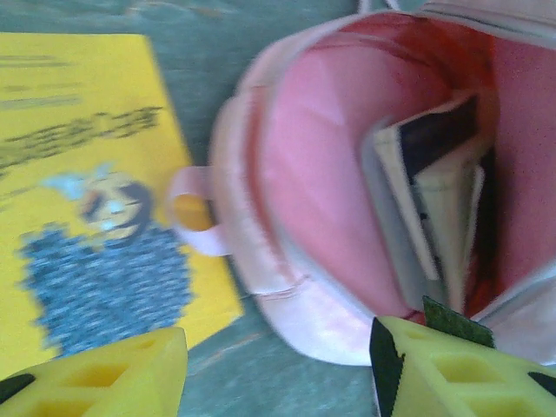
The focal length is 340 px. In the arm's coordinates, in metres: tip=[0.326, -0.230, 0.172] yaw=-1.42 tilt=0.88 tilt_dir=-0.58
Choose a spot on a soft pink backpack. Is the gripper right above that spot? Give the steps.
Soft pink backpack: at (321, 156)
Spot straight below the gripper: (129, 298)
Offset right in the image ≈ 0.149 m
Offset up in the image ≈ 0.112 m
Image right, in the arm's axes = (cos(yaw), sin(yaw)) = (cos(-1.42), sin(-1.42)) = (0.150, -0.989)
Image up, in the arm's axes = (-sin(yaw), cos(yaw)) = (0.989, 0.150)
Move = offset right × image right + offset up × image up = 0.149 × (0.150, -0.989) + 0.112 × (0.989, 0.150) = (0.133, -0.131) m
Target = tip + move = (0.326, -0.230) + (0.133, -0.131) = (0.459, -0.361) m
Length of the move = √(0.133² + (-0.131)²) = 0.187 m
Lined up (within 0.02 m)? 0.187 ≥ 0.02, so no
